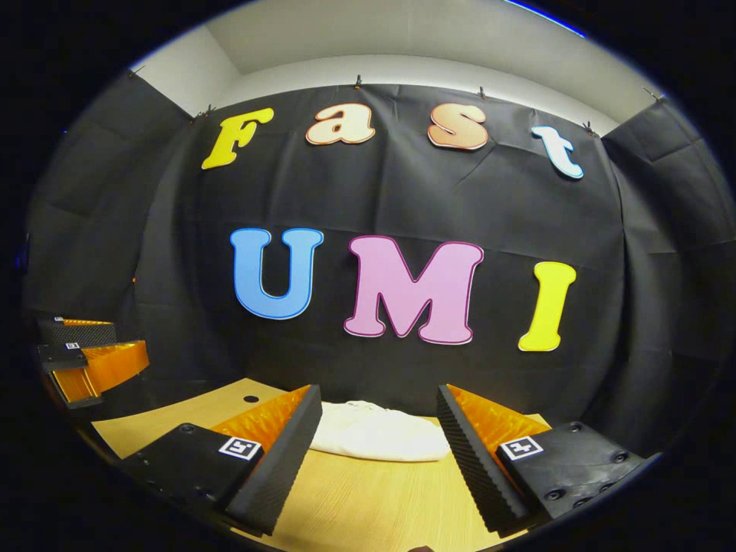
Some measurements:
Query: How far from the camera would you say the spot at x=565, y=407 is? Use inches. A rough figure will do. Answer in JSON.
Result: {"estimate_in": 24}
Query: Please compute the straight-line distance between the spot at x=462, y=205 and the spot at x=366, y=468. Use inches. A rough figure will do. Answer in JSON.
Result: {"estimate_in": 34}
Query: How far apart, point to point, are the spot at x=257, y=215 and the spot at x=565, y=407? Use inches. A rough figure will do. Answer in JSON.
Result: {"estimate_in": 56}
Query: Guess how far the spot at x=306, y=381 is from the lens. Use inches. A rough figure will do. Answer in JSON.
Result: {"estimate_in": 30}
